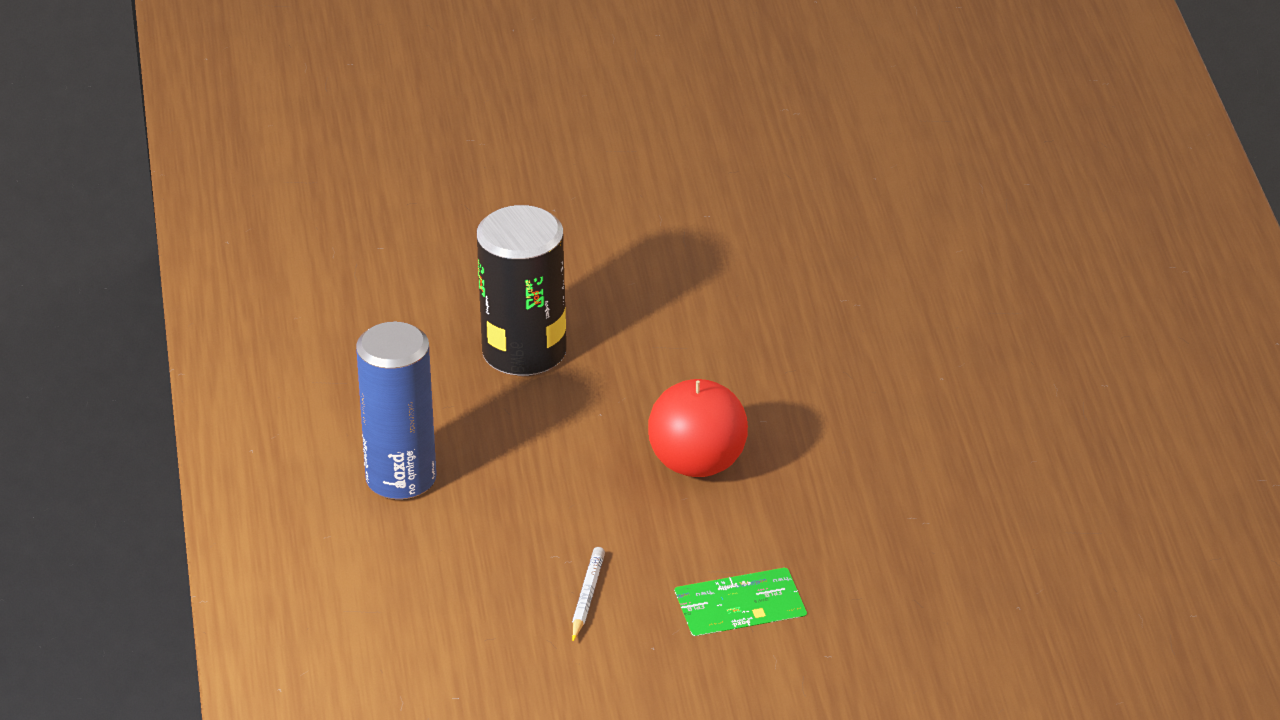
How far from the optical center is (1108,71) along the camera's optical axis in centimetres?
342.3

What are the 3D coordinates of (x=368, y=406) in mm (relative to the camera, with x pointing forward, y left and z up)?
(2942, 199, -34)

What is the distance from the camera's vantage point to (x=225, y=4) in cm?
352.0

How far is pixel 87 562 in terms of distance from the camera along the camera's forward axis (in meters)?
4.267

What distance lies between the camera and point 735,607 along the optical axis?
2.894 metres

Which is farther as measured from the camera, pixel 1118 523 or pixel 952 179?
pixel 952 179

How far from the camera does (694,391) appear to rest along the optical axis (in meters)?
2.981

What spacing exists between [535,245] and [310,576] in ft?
1.027

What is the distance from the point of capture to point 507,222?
10.036 feet

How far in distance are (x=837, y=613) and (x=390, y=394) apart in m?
0.363

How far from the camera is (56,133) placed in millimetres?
4886

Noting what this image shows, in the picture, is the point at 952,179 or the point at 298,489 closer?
the point at 298,489

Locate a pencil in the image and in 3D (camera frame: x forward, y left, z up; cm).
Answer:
(587, 590), at (289.9, 3.8, -16.7)

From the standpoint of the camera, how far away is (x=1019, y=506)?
2.979m

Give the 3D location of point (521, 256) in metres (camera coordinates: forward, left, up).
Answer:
(3.031, 0.090, 0.078)

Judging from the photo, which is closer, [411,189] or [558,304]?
[558,304]

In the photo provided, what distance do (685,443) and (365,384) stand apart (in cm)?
24.1

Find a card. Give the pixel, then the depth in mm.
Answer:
(740,601), 2899 mm

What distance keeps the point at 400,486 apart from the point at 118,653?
1.248 metres
